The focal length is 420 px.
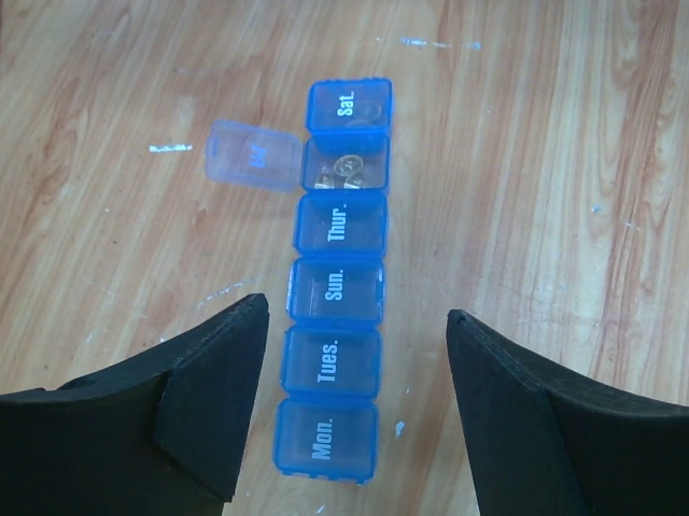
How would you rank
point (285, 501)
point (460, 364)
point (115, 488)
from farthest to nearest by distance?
point (285, 501), point (460, 364), point (115, 488)

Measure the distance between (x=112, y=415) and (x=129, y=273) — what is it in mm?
174

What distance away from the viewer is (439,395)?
0.175 m

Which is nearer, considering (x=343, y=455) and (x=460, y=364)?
(x=460, y=364)

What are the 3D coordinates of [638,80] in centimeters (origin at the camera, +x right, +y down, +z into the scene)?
(13.4, -8.5, 19.4)

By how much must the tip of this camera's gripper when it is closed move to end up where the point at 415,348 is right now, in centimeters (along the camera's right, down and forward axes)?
(2.8, 1.9, 3.2)

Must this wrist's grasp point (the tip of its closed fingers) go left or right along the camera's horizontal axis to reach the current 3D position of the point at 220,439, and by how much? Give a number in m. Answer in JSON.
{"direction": "left", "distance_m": 0.033}

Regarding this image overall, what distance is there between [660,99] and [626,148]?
30mm

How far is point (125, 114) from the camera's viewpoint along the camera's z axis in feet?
0.793

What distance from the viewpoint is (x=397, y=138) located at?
0.208 metres

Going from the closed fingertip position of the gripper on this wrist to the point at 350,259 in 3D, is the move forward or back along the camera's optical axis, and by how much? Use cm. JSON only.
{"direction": "forward", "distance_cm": 2.3}

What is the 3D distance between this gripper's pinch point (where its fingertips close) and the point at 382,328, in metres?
0.041

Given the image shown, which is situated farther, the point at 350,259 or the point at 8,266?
the point at 8,266

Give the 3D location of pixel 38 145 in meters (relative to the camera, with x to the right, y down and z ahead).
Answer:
(-0.186, -0.069, 0.247)

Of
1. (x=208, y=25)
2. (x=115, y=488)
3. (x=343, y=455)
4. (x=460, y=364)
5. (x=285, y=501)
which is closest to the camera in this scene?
(x=115, y=488)

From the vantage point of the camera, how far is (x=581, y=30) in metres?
0.205

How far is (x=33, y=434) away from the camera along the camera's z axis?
0.160ft

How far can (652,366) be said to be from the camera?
0.164 metres

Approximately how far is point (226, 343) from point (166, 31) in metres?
0.228

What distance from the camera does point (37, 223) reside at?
0.233 m

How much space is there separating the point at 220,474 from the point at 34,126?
0.832 ft

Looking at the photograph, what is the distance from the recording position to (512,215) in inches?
7.41

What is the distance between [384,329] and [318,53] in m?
0.154

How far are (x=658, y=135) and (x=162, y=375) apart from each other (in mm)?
218

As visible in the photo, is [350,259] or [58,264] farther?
[58,264]

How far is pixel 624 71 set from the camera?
0.642 ft

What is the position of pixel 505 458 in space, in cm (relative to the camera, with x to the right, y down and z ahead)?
(3.3, 4.3, 9.0)
